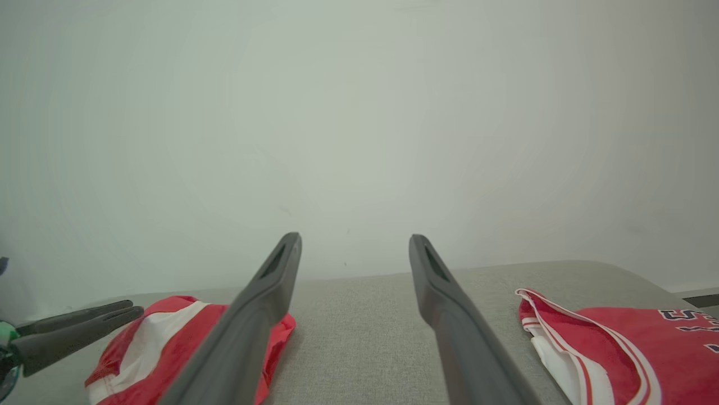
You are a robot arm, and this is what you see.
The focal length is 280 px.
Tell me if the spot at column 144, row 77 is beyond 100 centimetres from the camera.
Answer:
No
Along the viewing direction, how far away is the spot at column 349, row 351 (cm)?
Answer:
Approximately 30.5 centimetres
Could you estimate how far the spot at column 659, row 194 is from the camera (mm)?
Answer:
Approximately 634 millimetres
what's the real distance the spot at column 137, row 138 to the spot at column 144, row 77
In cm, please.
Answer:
Approximately 15.6 centimetres
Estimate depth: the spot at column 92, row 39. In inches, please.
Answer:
Approximately 25.7 inches
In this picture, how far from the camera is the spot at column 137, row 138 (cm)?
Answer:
Approximately 71.1 centimetres
